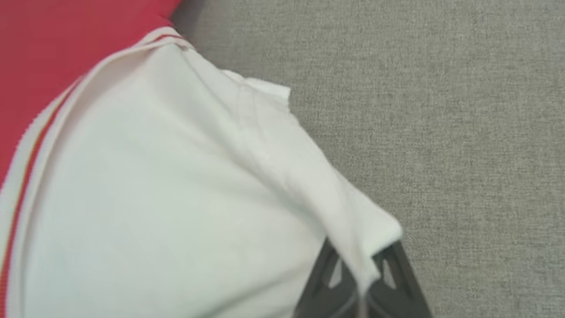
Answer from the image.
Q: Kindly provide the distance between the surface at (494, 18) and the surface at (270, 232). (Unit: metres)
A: Approximately 0.182 metres.
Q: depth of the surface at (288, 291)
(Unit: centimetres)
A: Approximately 12.8 centimetres.
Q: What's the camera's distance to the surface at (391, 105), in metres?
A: Approximately 0.209 metres.
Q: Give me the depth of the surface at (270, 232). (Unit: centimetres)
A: Approximately 12.7 centimetres.
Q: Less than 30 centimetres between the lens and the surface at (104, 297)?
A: Yes.
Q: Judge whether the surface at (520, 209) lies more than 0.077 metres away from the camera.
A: Yes.
